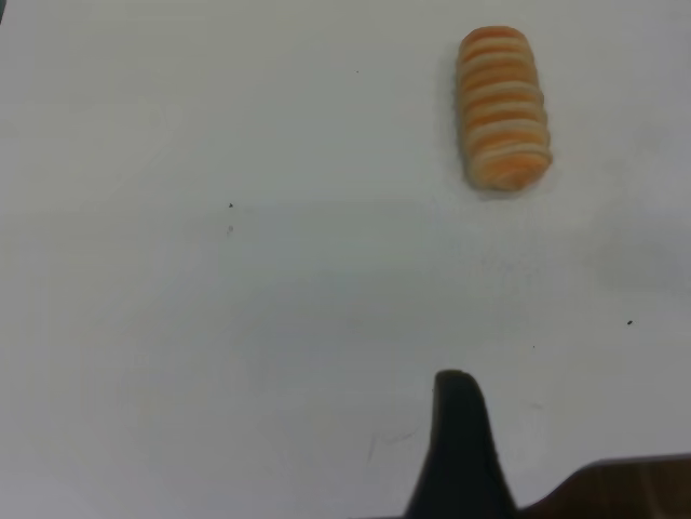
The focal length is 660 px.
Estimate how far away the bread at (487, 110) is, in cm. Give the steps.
Actual span ≈ 6.1 cm
Edge pixels: (458, 115), (542, 102)
Apparent span = √((542 − 458)² + (115 − 102)²) = 85 px
Depth = focal length × actual span / apparent span = 660 × 6.1 / 85 = 47.4 cm
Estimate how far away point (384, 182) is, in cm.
50.5
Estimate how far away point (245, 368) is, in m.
0.441
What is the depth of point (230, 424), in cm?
42.4
